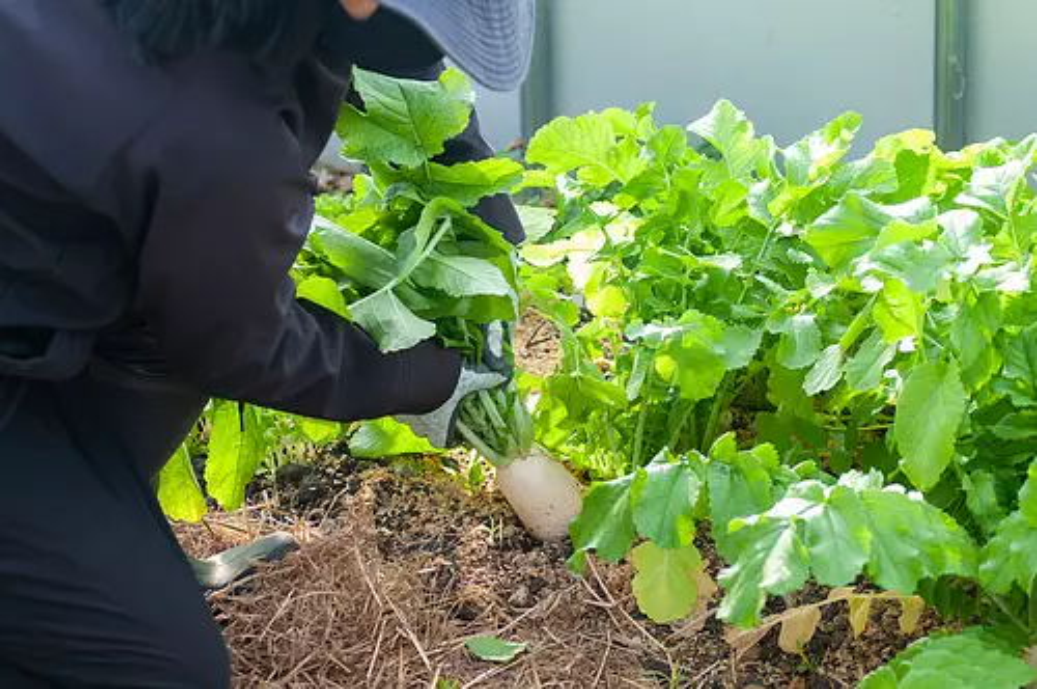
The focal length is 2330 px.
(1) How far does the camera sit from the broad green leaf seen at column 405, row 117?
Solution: 2.49 metres
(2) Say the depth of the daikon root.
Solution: 2.77 metres
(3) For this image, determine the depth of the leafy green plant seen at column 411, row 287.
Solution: 2.52 metres
